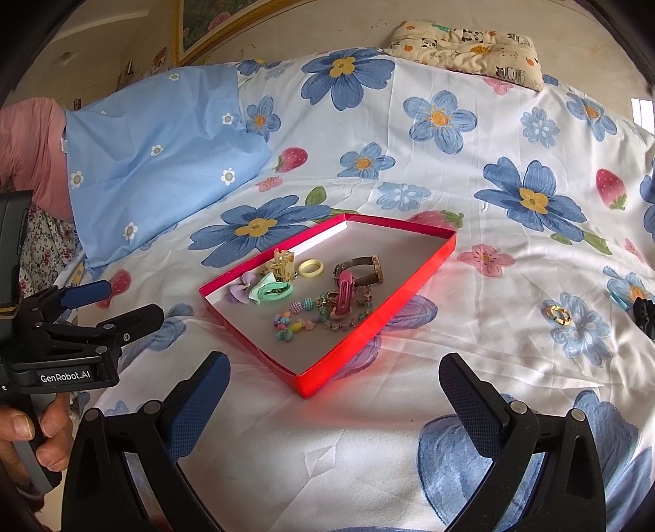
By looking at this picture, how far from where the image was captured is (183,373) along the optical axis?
174mm

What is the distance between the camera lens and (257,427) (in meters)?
0.136

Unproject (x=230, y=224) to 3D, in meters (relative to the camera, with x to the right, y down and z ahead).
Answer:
(-0.219, -0.122, 0.506)

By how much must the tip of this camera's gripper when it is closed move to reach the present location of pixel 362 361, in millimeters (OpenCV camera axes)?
(24, 28, 64)

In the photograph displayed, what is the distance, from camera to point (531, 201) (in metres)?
0.412

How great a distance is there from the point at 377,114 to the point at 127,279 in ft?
2.218

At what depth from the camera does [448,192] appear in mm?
481

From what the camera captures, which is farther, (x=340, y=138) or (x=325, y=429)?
(x=340, y=138)

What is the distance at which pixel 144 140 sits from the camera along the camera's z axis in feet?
1.728

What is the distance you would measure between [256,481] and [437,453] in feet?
0.346

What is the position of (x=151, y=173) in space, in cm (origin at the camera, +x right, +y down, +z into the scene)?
(-50.8, -30.2, 52.8)

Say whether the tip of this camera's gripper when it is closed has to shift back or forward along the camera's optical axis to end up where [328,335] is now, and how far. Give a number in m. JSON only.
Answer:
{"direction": "forward", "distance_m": 0.097}

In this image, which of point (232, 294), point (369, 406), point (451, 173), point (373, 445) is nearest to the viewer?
point (373, 445)

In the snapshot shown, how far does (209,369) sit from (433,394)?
0.143 metres

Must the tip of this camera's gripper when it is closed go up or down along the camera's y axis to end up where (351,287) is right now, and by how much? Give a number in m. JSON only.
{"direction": "up", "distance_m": 0.029}

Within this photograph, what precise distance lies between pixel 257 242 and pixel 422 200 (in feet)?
1.099

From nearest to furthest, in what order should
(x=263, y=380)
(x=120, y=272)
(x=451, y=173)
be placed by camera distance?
(x=263, y=380), (x=120, y=272), (x=451, y=173)

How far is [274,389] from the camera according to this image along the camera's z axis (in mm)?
172

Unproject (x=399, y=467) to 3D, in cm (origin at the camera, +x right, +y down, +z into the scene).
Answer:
(3.7, 10.3, 10.7)

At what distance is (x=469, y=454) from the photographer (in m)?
0.102

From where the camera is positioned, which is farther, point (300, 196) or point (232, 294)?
point (300, 196)

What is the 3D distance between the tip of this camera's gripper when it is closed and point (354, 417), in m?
0.056

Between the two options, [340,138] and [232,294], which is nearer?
[232,294]

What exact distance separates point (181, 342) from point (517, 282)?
0.378 meters

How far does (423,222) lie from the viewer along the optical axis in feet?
1.372

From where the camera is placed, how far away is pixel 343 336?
222 mm

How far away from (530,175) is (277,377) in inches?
25.80
